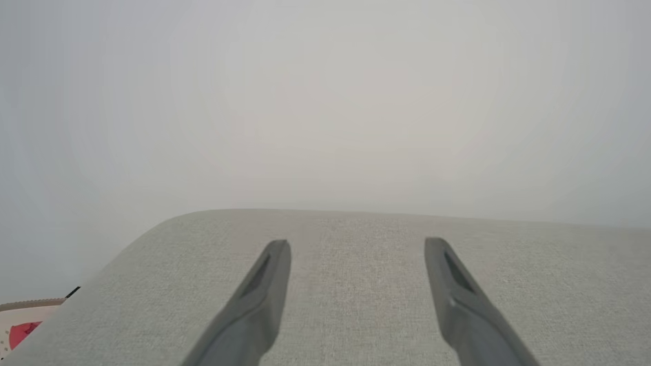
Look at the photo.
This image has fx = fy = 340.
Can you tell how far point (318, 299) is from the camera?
approximately 11.8 inches
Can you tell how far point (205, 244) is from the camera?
approximately 16.2 inches
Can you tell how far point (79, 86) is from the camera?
approximately 24.9 inches
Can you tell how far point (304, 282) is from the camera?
approximately 12.7 inches
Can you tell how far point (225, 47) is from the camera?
approximately 22.7 inches
